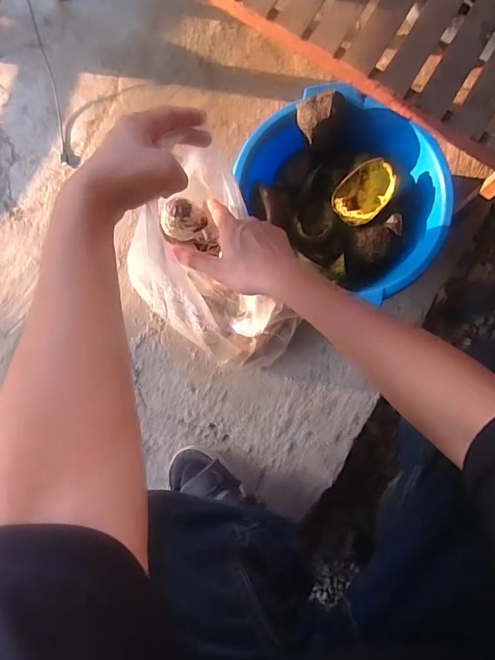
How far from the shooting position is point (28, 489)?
0.218 metres

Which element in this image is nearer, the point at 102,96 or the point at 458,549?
the point at 458,549

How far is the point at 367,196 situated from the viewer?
2.110ft

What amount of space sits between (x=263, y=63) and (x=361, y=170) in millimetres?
295

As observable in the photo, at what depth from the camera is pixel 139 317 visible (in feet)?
2.339

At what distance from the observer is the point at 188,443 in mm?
692

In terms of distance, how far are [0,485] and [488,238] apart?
836 mm

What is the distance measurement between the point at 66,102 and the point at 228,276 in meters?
0.542

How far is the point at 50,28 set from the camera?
76.3cm

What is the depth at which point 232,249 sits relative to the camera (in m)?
0.458

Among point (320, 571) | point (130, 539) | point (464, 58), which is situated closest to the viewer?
point (130, 539)

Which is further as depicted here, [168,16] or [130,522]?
[168,16]

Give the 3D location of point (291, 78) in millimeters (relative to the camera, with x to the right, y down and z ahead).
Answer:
(77, -442, 745)

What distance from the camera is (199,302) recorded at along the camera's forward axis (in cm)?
53.1

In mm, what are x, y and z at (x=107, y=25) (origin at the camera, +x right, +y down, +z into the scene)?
(-252, -548, 764)

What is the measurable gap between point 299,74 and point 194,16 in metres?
0.211

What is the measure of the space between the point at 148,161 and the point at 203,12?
58.0 cm

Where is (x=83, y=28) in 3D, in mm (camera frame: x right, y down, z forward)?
(-296, -542, 764)

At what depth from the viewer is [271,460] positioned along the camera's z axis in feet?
2.245

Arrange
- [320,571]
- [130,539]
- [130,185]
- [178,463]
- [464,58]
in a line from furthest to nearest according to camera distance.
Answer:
1. [320,571]
2. [178,463]
3. [464,58]
4. [130,185]
5. [130,539]

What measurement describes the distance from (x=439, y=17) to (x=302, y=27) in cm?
17.6

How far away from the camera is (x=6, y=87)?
763mm

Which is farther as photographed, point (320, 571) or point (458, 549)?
point (320, 571)
